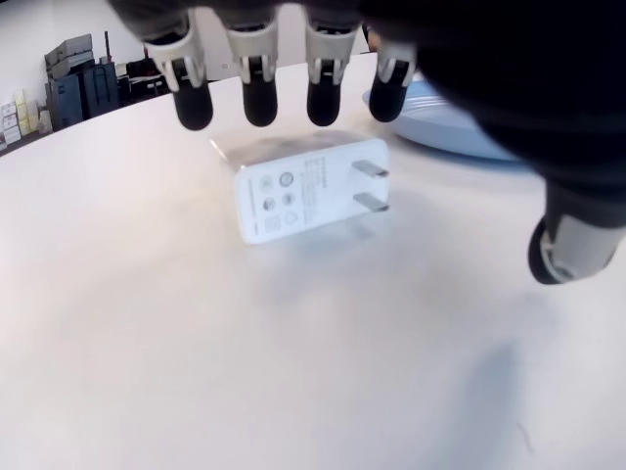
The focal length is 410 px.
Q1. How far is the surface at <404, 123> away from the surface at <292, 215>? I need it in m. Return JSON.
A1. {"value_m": 0.125}

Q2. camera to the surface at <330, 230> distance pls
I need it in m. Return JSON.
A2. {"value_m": 0.170}

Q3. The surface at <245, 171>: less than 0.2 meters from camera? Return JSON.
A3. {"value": true}

